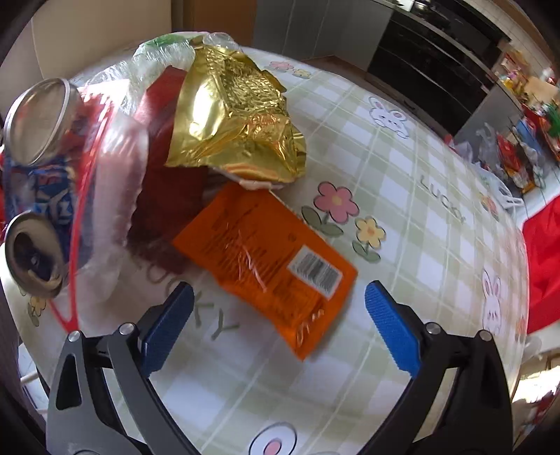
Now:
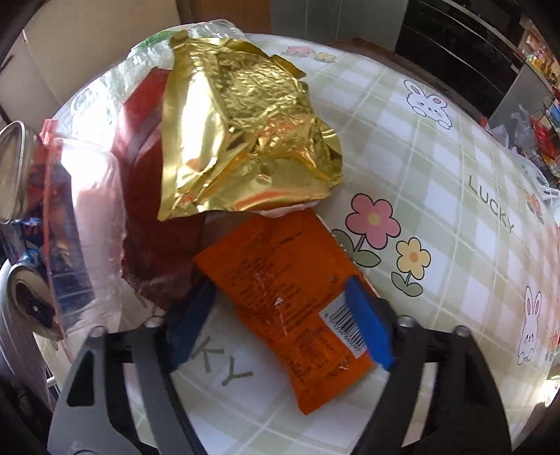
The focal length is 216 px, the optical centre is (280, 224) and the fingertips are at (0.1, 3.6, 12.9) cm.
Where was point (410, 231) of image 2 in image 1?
[367, 212]
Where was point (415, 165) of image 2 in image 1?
[372, 163]
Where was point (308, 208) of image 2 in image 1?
[273, 190]
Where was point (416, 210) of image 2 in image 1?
[371, 197]
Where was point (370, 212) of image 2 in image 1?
[334, 195]
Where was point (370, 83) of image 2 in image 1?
[339, 98]
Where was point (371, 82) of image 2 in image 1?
[339, 97]
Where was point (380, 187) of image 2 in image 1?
[342, 178]
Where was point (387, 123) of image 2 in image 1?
[350, 130]
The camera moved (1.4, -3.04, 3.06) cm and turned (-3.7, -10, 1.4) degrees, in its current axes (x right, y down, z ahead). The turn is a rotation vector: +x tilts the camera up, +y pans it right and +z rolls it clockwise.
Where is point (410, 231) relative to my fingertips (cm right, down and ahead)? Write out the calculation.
Same point in image 1: (367, 212)
Lens distortion: large, but it has little effect on this depth
Without the rotation = (367, 212) rotated by (3.7, 10, -1.4) degrees = (415, 193)
Disparity in y = 193 - 231 = -38 px
Pixels from centre = 193 - 224 = -31 px
Depth = (focal length × move down - pixels from centre × move ahead) / disparity = (216 × (-3.04) - (-31) × 3.06) / (-38) = (-656.64 - (-94.86)) / (-38) = -561.78 / (-38) = 14.8 cm
Right of the camera ≈ 10.2 cm
Down from the camera ≈ 0.6 cm
Offset = (right, down, depth) - fingertips = (10.2, 0.6, 14.8) - (0.1, 3.6, 12.9) = (10.1, -3.0, 1.9) cm
Would closing now pinch that exact spot? no
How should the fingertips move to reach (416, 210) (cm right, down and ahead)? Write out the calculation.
Same point in image 1: (371, 197)
Lens distortion: large, but it has little effect on this depth
Without the rotation = (371, 197) rotated by (3.7, 10, -1.4) degrees = (420, 176)
Disparity in y = 176 - 210 = -34 px
Pixels from centre = 176 - 224 = -48 px
Depth = (focal length × move down - pixels from centre × move ahead) / disparity = (216 × (-3.04) - (-48) × 3.06) / (-34) = (-656.64 - (-146.88)) / (-34) = -509.76 / (-34) = 15.0 cm
Right of the camera ≈ 11.0 cm
Down from the camera ≈ -1.1 cm
Offset = (right, down, depth) - fingertips = (11.0, -1.1, 15.0) - (0.1, 3.6, 12.9) = (10.9, -4.7, 2.1) cm
Would closing now pinch that exact spot? no
